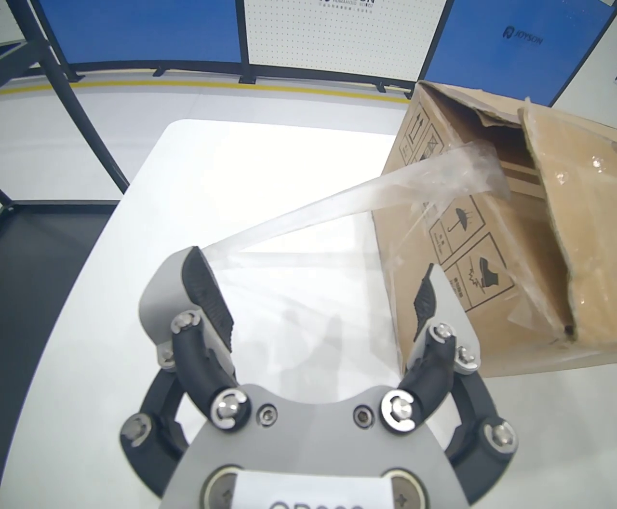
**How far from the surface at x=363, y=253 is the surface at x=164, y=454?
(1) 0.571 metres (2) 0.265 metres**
(2) 0.265 metres

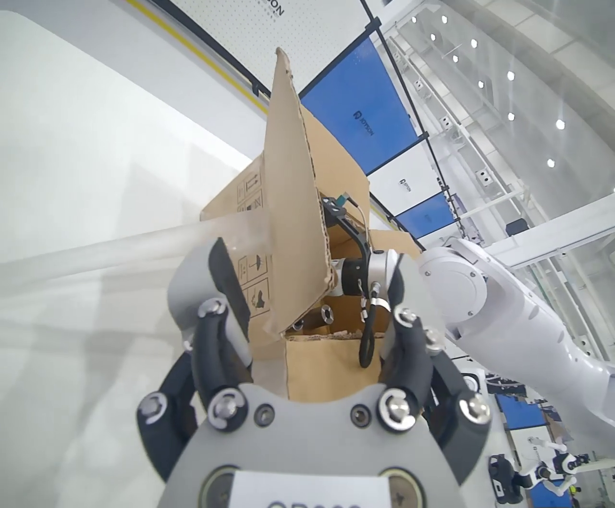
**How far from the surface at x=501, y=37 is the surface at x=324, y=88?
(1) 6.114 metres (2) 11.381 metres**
(1) 6.114 metres

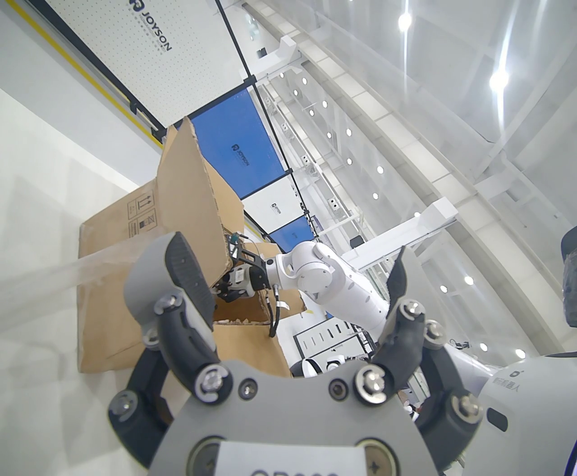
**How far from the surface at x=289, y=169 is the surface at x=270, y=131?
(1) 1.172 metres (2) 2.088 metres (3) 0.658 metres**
(3) 0.658 metres

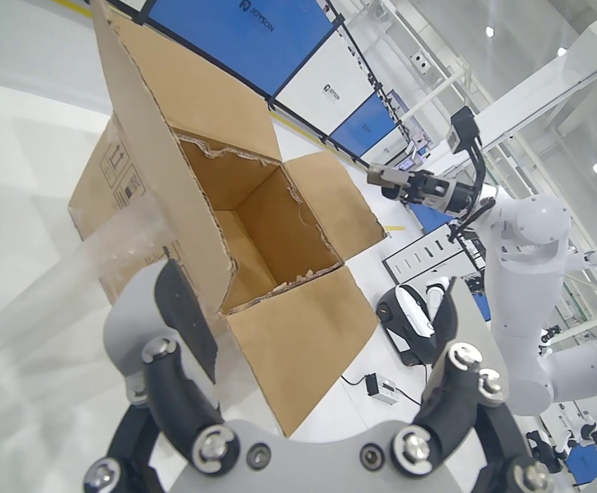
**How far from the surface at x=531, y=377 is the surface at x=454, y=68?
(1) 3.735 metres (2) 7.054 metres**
(2) 7.054 metres

